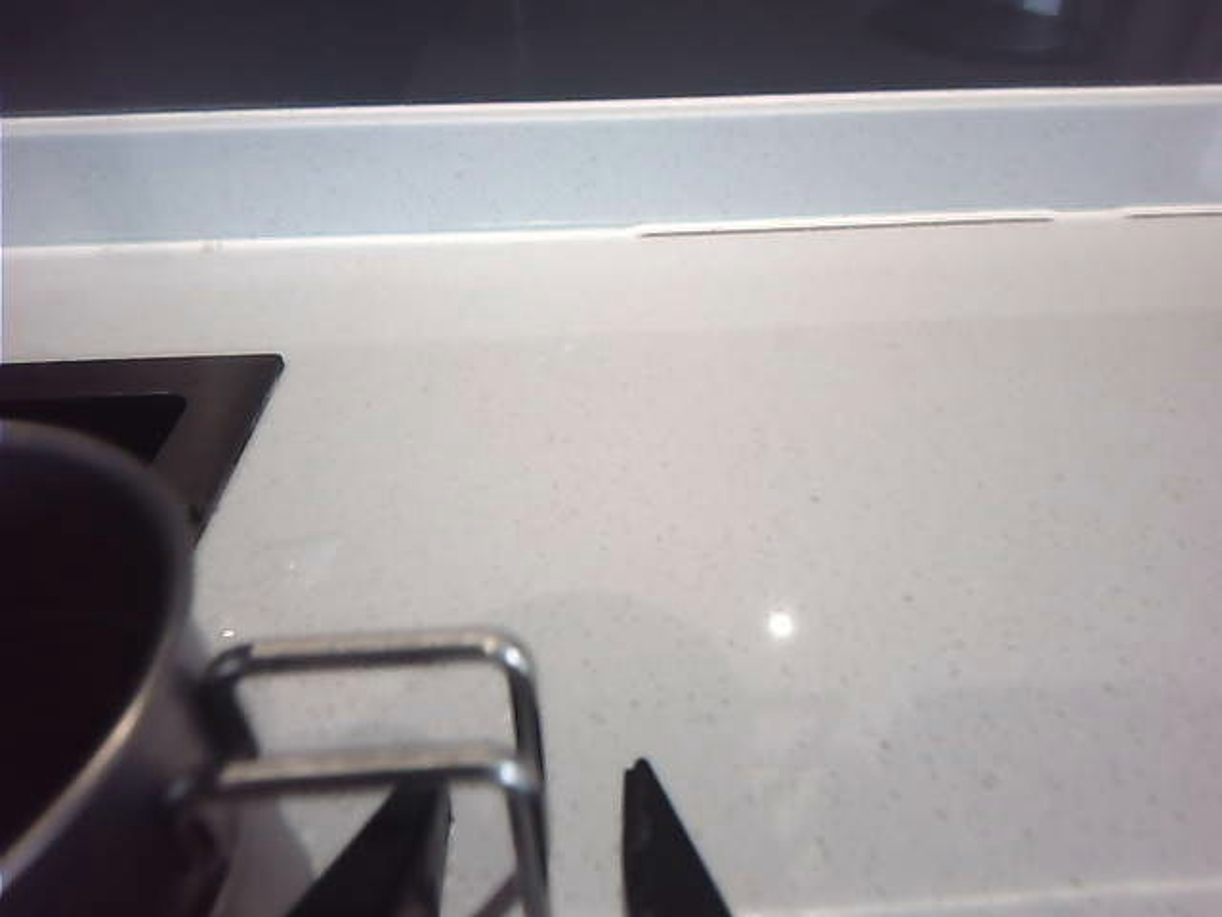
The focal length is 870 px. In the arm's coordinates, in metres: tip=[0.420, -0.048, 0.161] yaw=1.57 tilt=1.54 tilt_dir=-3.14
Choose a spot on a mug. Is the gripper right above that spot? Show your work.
Mug: pixel (86, 669)
Going straight down, the gripper lands: below the picture
Offset right in the picture ~ -0.059 m
Offset up in the picture ~ 0.017 m
Picture right, in the arm's axes = (cos(yaw), sin(yaw)) = (cos(1.57), sin(1.57)) = (0.001, 1.000)
Picture up, in the arm's axes = (-sin(yaw), cos(yaw)) = (-1.000, 0.001)
Move = offset right * picture right + offset up * picture up = -0.059 * (0.001, 1.000) + 0.017 * (-1.000, 0.001) = (-0.017, -0.059) m
Target = tip + move = (0.420, -0.048) + (-0.017, -0.059) = (0.403, -0.107) m
Distance to move = sqrt((-0.017)**2 + (-0.059)**2) = 0.061 m
Lined up (within 0.02 m)? 0.061 >= 0.02, so no
